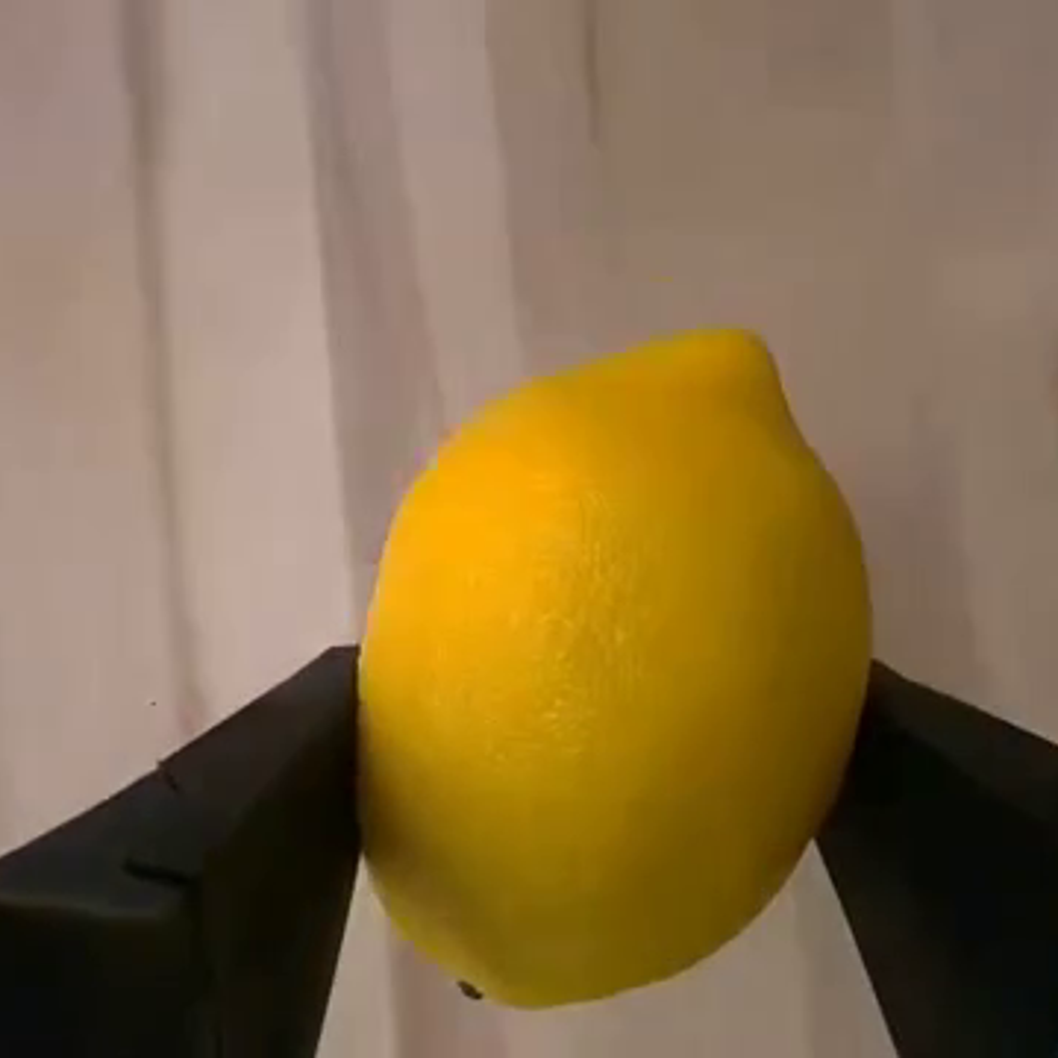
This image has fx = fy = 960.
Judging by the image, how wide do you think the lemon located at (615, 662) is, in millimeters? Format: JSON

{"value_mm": 46}

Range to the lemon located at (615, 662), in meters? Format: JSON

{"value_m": 0.077}

